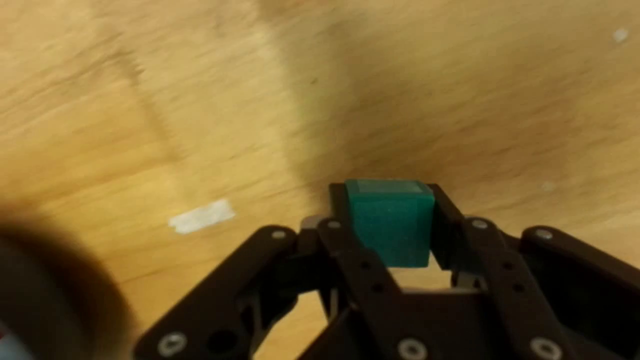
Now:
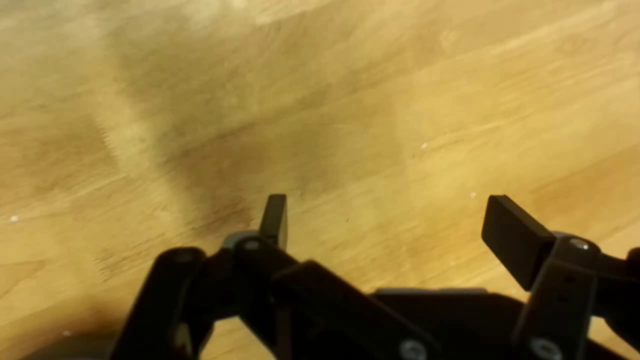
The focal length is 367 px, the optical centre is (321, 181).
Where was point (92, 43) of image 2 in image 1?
out of view
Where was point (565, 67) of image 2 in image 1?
out of view
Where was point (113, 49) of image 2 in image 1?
out of view
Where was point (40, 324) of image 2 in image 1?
out of view
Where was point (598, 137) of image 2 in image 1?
out of view
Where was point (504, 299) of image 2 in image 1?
on the gripper
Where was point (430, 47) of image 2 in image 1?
out of view
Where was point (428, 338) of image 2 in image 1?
on the gripper
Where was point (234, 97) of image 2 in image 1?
out of view
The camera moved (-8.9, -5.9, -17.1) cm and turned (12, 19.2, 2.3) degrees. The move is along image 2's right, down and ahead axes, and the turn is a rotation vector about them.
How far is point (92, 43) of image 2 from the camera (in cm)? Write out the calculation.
Match in image 1: out of view, so can't triangulate
Depth by eye ≈ 28.7 cm
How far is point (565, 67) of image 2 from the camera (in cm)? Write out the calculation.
Match in image 1: out of view, so can't triangulate
Depth by eye ≈ 38.0 cm
